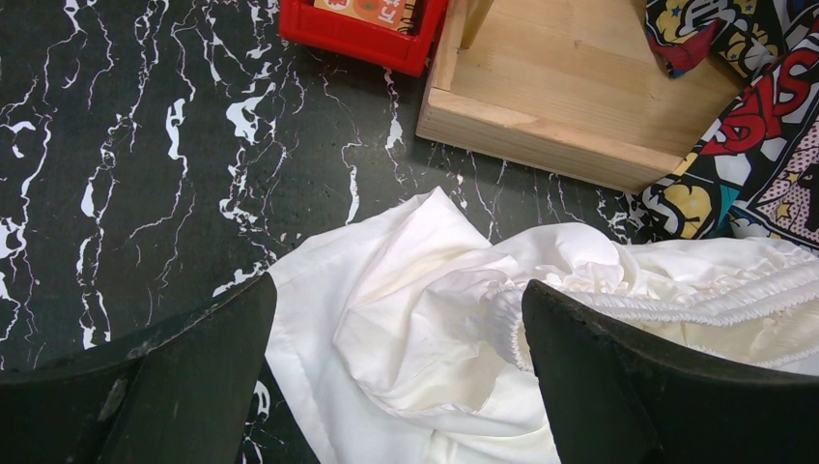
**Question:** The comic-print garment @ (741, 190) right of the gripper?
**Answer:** yes

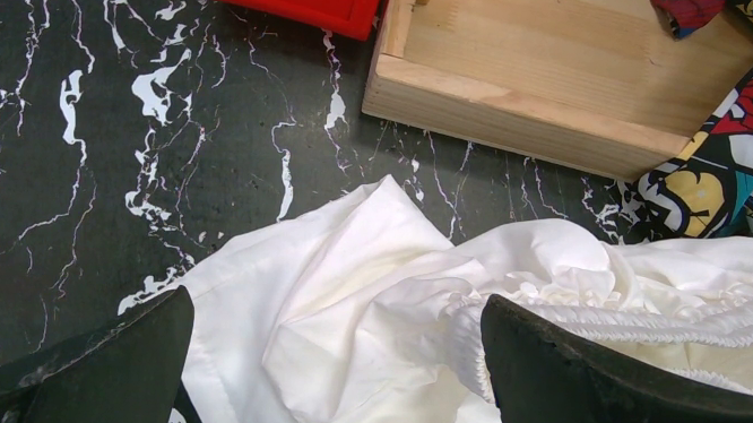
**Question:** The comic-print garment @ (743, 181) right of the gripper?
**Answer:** yes

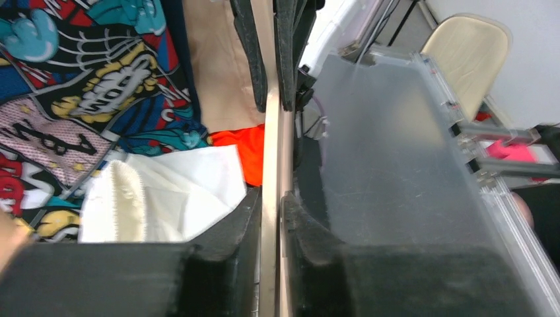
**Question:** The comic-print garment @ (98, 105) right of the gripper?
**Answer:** no

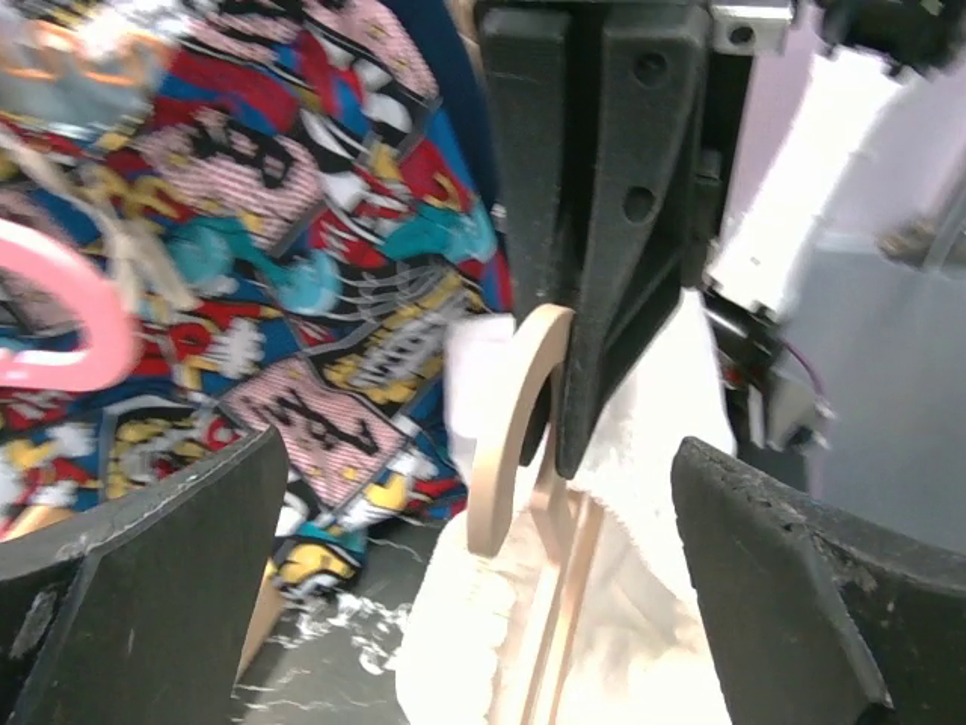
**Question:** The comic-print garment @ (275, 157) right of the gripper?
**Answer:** no

